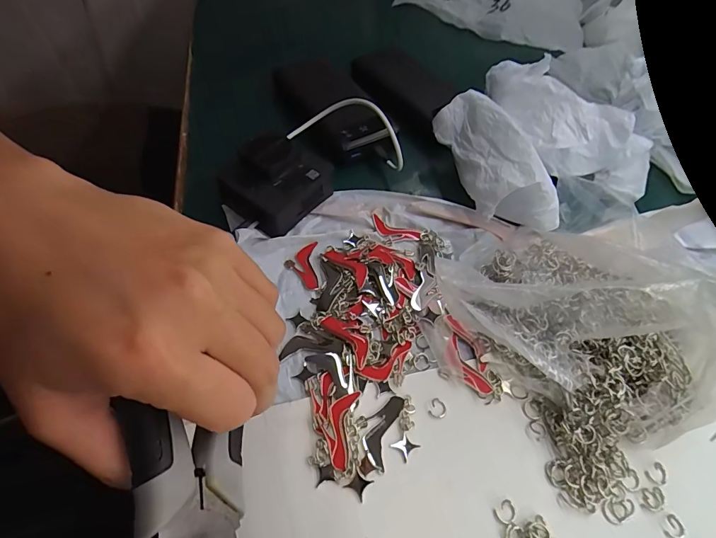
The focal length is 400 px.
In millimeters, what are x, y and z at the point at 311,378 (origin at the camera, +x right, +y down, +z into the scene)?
(-32, 75, 274)

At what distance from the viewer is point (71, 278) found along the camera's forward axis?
131mm

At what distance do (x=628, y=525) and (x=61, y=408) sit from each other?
29.7 cm

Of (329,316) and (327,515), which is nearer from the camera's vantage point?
(327,515)

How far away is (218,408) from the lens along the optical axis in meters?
0.138

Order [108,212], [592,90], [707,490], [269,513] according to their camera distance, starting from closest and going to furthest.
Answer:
1. [108,212]
2. [269,513]
3. [707,490]
4. [592,90]

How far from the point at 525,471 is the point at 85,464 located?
9.28 inches

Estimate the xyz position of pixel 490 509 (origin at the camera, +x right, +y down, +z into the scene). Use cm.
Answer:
(7.9, 14.3, 23.8)

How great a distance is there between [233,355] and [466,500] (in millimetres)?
180

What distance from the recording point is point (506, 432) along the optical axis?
26.2 cm

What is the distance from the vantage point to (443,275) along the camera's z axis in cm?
32.3

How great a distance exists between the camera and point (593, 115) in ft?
1.211

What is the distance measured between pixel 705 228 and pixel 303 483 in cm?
41.4

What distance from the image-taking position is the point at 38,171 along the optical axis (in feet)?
0.517

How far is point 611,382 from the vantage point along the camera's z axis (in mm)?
257

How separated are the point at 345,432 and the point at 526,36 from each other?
55.6 cm

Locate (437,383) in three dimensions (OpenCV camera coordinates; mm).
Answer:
(55, 79, 278)

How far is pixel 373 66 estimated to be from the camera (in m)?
0.504

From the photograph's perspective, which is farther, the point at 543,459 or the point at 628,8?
the point at 628,8

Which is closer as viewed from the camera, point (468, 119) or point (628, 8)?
point (468, 119)

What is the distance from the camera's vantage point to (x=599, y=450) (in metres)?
0.253

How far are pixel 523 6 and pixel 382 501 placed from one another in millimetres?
588

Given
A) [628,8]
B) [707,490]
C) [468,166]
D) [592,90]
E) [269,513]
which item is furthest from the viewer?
[628,8]
